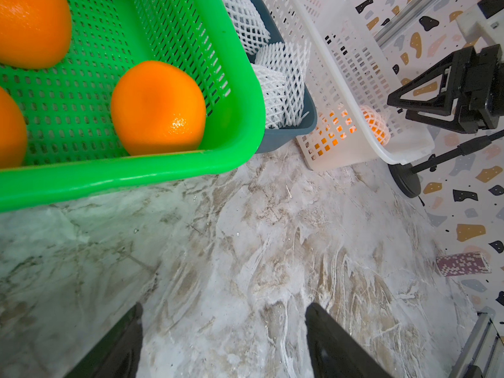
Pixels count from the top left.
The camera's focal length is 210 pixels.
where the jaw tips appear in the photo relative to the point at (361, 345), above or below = above
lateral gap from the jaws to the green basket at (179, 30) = left: 40 mm
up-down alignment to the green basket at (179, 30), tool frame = up: 124 mm
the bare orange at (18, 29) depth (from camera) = 136 mm
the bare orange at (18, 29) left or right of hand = left
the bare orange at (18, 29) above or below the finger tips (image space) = above
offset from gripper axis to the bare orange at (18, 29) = left: 130 mm, up: 114 mm
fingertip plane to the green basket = 173 mm
